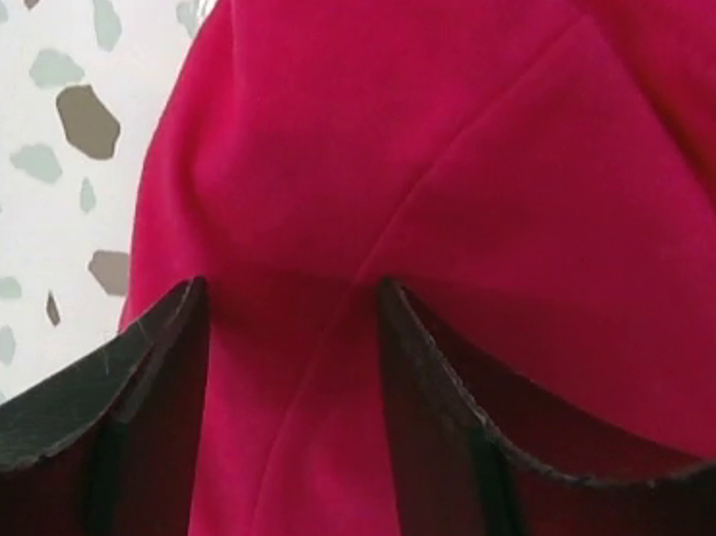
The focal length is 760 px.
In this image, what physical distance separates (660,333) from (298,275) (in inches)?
2.56

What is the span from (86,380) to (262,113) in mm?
68

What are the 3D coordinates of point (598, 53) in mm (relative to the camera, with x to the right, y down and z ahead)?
(39, -35, 125)

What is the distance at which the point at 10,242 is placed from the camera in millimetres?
199

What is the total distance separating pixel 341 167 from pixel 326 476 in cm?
6.2

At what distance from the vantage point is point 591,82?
12.6 cm

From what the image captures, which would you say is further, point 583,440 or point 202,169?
point 202,169

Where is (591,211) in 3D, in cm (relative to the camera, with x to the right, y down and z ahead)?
(3.9, -1.0, 13.1)

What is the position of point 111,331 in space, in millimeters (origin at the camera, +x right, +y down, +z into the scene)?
(-63, 16, 193)

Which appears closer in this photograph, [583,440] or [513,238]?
[583,440]

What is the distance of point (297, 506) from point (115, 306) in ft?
0.232

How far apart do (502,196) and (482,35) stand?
0.091 feet

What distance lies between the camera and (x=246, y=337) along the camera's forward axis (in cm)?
15.4

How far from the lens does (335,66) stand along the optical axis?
13.8 cm

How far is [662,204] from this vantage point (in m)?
0.128

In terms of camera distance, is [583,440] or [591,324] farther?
[591,324]

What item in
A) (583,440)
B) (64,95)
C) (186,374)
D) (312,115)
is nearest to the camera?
(583,440)

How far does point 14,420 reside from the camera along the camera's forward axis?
0.255 ft

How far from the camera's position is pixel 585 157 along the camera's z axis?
0.129 meters

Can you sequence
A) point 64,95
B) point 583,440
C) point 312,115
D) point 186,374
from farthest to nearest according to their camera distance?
point 64,95 → point 312,115 → point 186,374 → point 583,440

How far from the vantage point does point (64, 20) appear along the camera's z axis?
0.576 ft

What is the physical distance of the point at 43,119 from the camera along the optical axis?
18.5 cm

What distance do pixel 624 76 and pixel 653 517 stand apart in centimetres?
9.6
